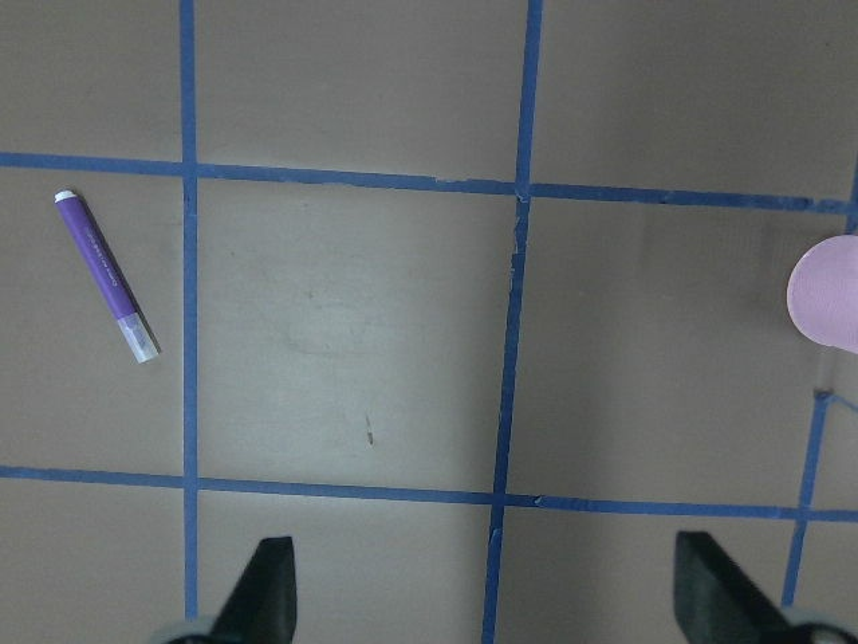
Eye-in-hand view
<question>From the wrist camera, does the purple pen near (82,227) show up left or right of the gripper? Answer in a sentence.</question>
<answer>To bring the tool in line with the purple pen near (82,227), nudge it left.</answer>
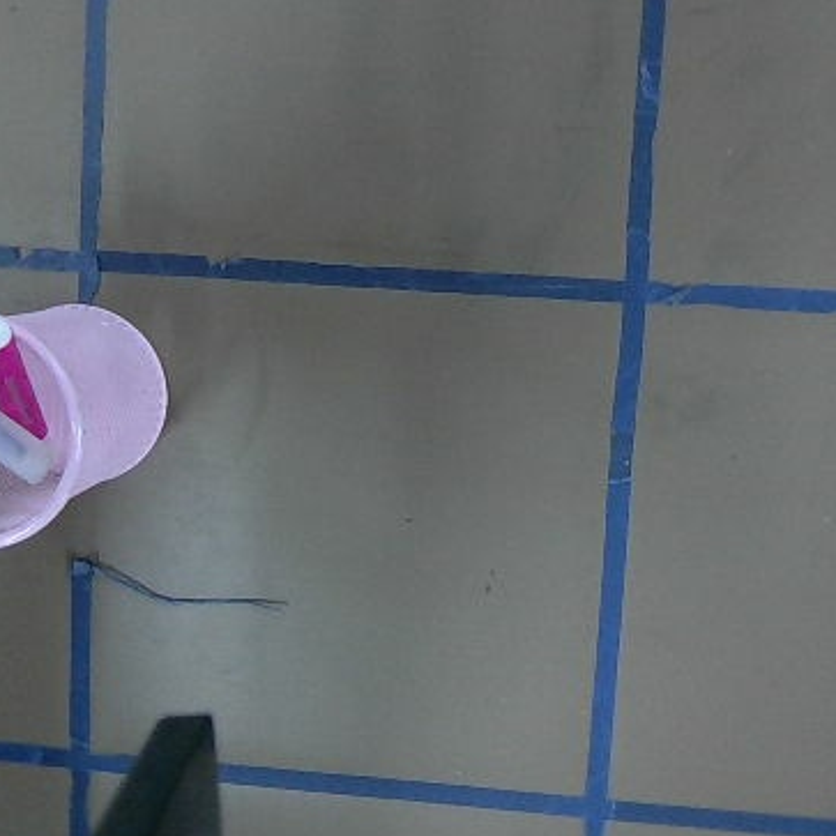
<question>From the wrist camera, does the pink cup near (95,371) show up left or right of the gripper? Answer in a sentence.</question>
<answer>To bring the tool in line with the pink cup near (95,371), nudge it left.</answer>
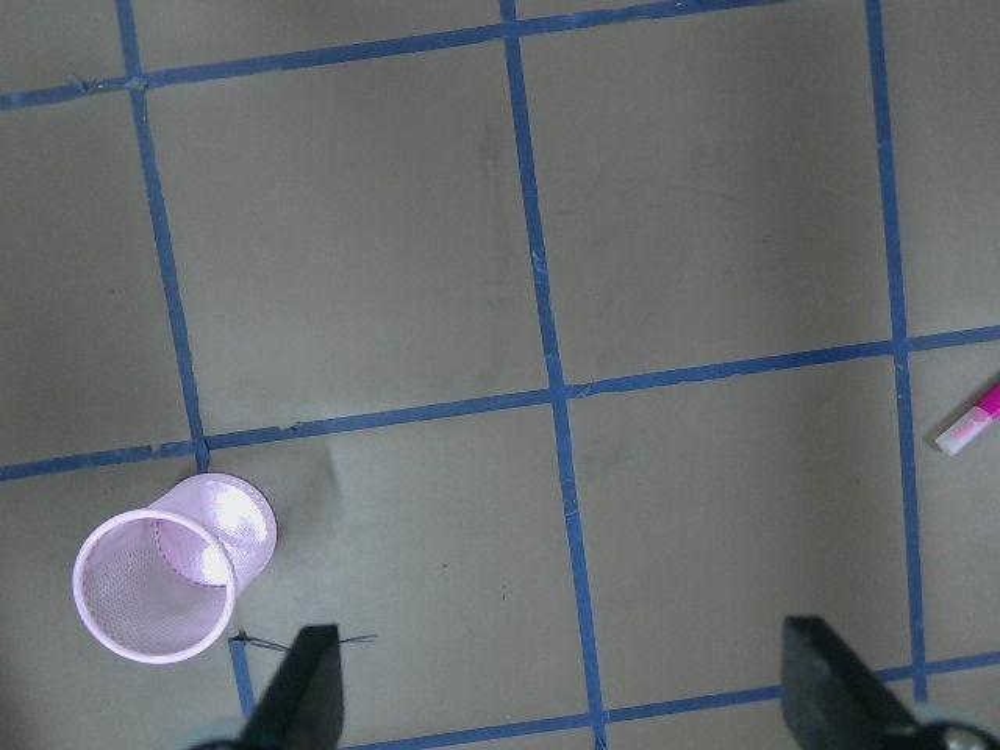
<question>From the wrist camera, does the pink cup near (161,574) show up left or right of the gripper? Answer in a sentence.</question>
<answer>To bring the tool in line with the pink cup near (161,574), nudge it left.</answer>
